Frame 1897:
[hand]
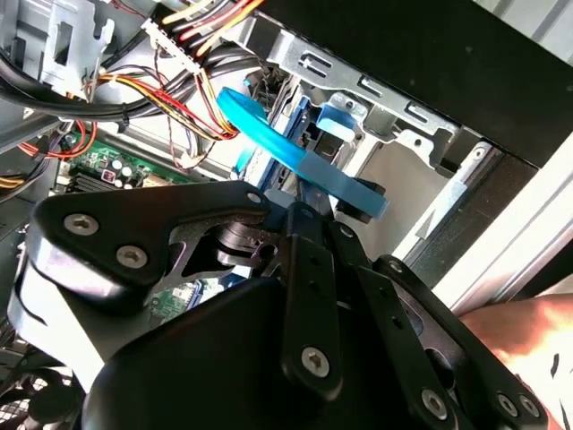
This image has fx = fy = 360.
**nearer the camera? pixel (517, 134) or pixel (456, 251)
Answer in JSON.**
{"value": "pixel (517, 134)"}

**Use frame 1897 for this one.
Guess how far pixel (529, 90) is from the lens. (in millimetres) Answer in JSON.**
{"value_mm": 135}

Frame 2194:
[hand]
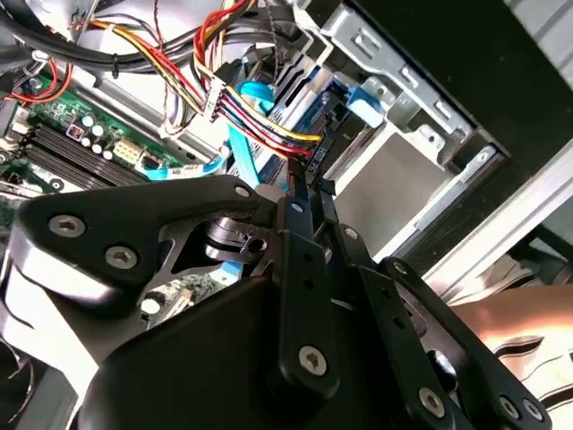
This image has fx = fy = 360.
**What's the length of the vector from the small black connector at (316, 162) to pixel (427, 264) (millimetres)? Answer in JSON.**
{"value_mm": 85}

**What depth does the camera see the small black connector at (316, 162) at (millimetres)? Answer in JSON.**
{"value_mm": 161}

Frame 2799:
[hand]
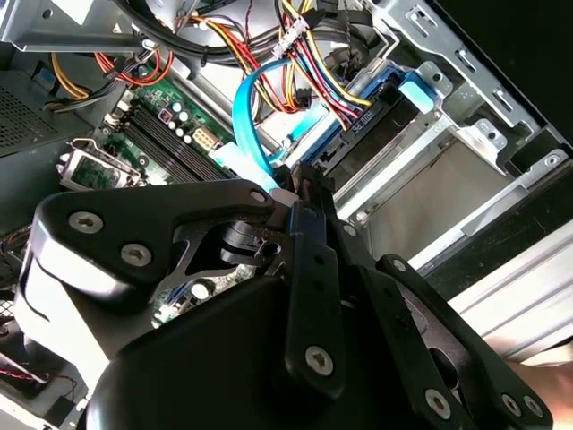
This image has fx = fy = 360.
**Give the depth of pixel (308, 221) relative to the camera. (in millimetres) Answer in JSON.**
{"value_mm": 115}

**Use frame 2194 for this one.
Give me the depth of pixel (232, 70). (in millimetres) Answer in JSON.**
{"value_mm": 156}

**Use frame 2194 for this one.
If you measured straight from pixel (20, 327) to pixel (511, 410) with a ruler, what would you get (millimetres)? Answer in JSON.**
{"value_mm": 110}

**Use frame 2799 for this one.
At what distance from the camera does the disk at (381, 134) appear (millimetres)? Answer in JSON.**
{"value_mm": 171}

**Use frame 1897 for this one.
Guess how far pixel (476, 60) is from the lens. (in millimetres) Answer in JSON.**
{"value_mm": 130}

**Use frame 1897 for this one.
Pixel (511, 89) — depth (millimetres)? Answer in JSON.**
{"value_mm": 135}

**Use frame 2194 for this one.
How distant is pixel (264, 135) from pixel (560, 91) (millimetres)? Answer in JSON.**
{"value_mm": 130}

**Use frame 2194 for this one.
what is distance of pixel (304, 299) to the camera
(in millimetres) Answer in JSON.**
{"value_mm": 78}

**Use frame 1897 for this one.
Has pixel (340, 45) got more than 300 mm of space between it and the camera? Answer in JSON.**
{"value": false}

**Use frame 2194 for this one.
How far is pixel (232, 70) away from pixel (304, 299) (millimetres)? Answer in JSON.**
{"value_mm": 117}

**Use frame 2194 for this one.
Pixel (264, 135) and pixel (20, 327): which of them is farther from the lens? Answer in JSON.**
{"value": "pixel (264, 135)"}

